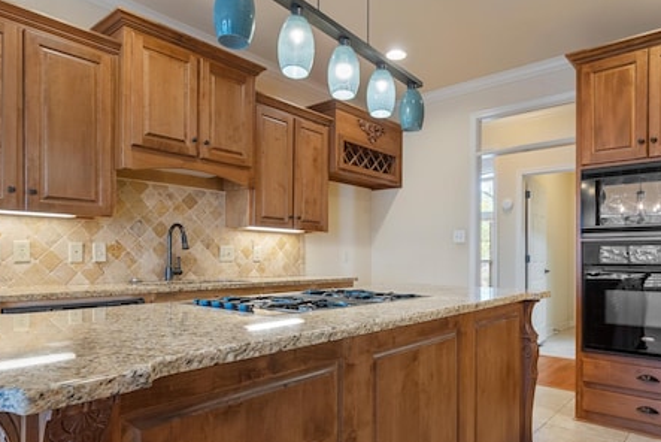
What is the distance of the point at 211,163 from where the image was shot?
9.77 feet

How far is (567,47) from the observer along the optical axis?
3362mm

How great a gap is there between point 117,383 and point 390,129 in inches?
159

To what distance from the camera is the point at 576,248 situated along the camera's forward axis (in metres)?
2.93

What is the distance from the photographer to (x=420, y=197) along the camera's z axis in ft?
14.5

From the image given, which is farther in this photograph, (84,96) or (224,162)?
(224,162)

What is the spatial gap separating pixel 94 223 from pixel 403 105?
1965 millimetres

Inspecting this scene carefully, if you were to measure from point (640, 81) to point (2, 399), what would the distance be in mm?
3315

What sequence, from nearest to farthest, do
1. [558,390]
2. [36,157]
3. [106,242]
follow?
[36,157] → [106,242] → [558,390]

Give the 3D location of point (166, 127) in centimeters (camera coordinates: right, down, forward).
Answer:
(-96, -54, 275)

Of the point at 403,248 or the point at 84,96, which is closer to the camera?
the point at 84,96

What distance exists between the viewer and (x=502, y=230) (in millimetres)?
5236

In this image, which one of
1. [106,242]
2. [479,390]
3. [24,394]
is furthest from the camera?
[106,242]

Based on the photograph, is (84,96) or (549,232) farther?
(549,232)

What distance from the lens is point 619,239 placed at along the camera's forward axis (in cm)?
271

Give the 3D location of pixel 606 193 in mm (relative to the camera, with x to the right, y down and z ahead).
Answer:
(1791, -175, 2797)

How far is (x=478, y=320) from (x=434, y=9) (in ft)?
7.07

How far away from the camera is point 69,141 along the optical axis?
2.46 meters

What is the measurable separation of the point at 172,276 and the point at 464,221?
2.56 m

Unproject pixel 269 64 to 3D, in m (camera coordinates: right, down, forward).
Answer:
(-0.50, -1.28, 3.88)

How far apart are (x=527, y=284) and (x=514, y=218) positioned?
78cm

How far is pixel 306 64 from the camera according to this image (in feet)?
5.44

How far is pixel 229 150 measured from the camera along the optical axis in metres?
3.06
